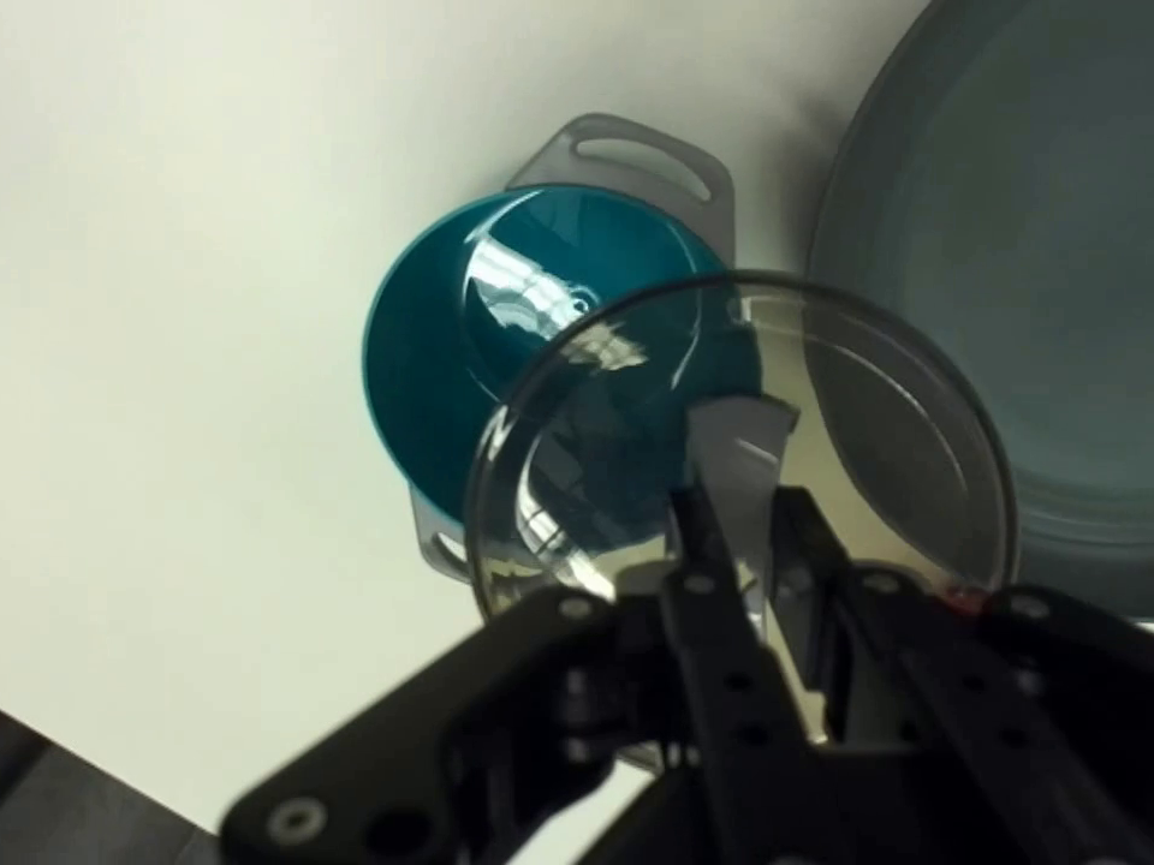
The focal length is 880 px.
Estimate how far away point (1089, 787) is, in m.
0.080
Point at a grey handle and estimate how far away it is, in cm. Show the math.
Position in the image: (560, 166)
Edges: (545, 144), (734, 213)
Size in pixels = √((734 − 545)² + (213 − 144)²) = 201 px
Physical size ≈ 5.1 cm
Distance from the camera = focal length × physical size / size in pixels = 880 × 5.1 / 201 = 22.3 cm
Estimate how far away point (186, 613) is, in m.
0.410
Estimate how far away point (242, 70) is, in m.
0.302
